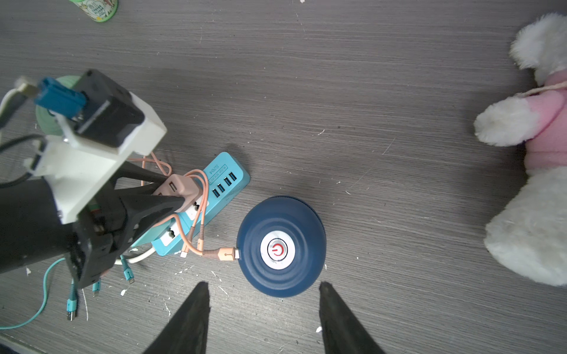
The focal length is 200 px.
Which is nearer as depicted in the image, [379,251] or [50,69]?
[379,251]

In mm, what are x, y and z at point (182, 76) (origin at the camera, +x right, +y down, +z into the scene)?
(-154, -163, 339)

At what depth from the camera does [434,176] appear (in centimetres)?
25.7

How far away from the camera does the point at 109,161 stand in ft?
0.449

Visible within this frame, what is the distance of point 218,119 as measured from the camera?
31.8 centimetres

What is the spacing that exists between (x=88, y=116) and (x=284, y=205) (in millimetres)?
148

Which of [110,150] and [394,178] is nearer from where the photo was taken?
[110,150]

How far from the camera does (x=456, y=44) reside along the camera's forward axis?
10.79 inches

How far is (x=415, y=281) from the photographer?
24.5cm

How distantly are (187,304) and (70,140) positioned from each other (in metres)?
0.121

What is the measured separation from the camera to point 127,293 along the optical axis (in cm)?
30.5

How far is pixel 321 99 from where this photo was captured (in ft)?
0.970

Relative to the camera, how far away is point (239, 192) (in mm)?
291

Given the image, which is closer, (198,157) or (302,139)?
(302,139)

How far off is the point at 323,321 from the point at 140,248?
32.4cm

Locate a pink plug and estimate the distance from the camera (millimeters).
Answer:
(225, 255), 176 millimeters

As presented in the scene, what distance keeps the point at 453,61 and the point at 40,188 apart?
0.457 m

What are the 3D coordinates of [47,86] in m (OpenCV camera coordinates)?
(-0.125, -0.048, 0.110)
